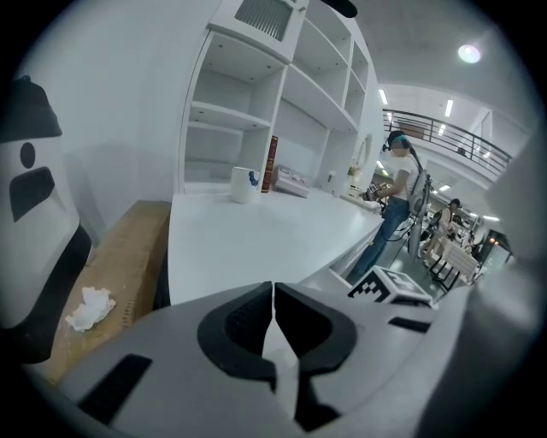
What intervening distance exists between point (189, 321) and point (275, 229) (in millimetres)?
221

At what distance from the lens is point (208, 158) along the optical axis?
0.53 m

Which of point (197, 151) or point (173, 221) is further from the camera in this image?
point (197, 151)

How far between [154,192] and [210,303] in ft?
2.07

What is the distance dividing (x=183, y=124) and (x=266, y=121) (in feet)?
0.85

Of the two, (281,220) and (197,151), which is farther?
(197,151)

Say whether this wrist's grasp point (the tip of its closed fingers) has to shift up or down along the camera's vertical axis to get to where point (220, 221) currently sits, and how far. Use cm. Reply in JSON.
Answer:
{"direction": "up", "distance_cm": 4.8}

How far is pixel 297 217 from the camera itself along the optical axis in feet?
1.15

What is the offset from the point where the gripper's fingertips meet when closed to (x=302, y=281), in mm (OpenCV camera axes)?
(31, 29, 48)

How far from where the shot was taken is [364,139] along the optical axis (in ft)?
4.32

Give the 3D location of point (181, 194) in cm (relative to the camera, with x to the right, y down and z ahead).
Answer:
(-27.0, -7.4, 33.3)

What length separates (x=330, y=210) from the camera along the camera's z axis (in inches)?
19.62

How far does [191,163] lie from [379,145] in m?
2.77

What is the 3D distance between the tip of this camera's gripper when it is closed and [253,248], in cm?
9.2

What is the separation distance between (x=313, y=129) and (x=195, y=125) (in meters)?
0.77

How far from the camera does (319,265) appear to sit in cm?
18.6

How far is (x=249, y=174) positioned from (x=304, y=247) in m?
0.22

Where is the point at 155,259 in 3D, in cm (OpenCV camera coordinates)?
(-27.8, 9.6, 23.8)

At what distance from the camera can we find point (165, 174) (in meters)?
0.45

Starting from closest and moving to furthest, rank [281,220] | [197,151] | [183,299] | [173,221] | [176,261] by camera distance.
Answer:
[183,299], [176,261], [173,221], [281,220], [197,151]

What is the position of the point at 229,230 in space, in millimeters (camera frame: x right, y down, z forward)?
(-78, 20, 225)

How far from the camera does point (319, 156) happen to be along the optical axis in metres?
0.97

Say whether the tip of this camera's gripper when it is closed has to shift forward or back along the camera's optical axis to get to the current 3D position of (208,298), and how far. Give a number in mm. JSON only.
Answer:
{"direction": "back", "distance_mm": 36}

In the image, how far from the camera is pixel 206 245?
0.579ft

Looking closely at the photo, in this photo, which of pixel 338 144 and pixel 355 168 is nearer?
pixel 338 144

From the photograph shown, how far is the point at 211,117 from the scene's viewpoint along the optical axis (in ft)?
1.14

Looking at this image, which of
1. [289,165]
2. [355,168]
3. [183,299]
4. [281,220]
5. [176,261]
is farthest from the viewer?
[355,168]
